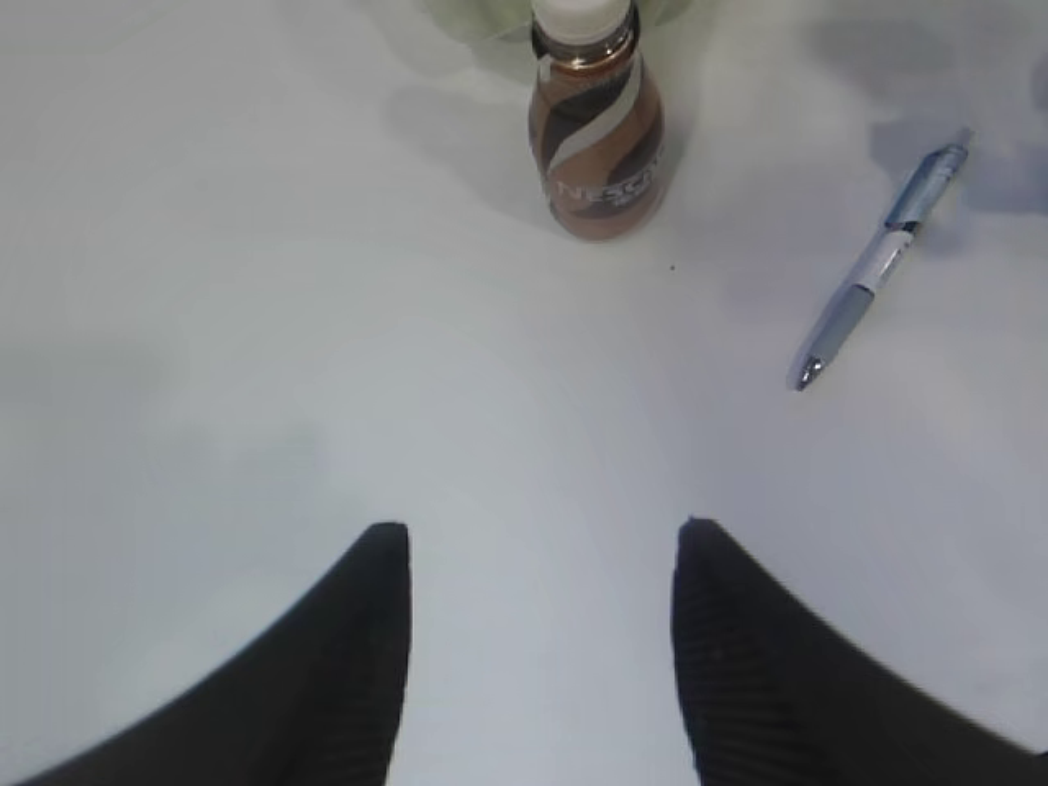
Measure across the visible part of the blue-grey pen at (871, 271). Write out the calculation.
True size ≈ 15.0 cm
Edge pixels: (798, 387), (963, 129)
Size in the image = √((963 - 798)² + (387 - 129)²) = 306 px
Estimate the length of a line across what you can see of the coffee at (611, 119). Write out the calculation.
True size ≈ 5.5 cm
Edge pixels: (527, 121), (663, 118)
Size in the image = √((663 - 527)² + (121 - 118)²) = 136 px
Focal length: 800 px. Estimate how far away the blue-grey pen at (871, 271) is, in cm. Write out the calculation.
Depth = focal length · true size / size in the image = 800 · 15.0 / 306 = 39.2 cm
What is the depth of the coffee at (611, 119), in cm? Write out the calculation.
Depth = focal length · true size / size in the image = 800 · 5.5 / 136 = 32.4 cm
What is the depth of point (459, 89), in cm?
43.4
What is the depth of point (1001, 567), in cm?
34.7
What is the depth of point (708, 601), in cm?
9.9
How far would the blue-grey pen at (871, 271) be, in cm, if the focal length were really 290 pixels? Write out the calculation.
Depth = focal length · true size / size in the image = 290 · 15.0 / 306 = 14.2 cm
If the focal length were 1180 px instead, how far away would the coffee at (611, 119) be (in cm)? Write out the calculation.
Depth = focal length · true size / size in the image = 1180 · 5.5 / 136 = 47.7 cm
